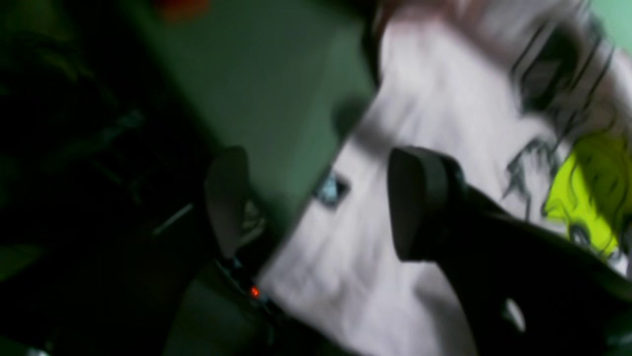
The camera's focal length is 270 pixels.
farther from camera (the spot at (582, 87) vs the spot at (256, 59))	The spot at (582, 87)
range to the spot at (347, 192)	173 mm
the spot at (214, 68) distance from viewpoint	164 mm
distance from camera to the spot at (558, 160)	217 mm
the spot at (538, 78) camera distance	213 mm
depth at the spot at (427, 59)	202 mm
